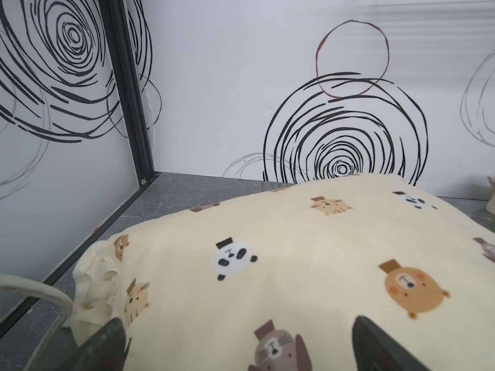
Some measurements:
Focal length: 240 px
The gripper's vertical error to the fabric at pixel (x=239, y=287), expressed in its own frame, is 23 mm down.
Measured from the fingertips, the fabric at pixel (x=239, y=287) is 45 mm away.
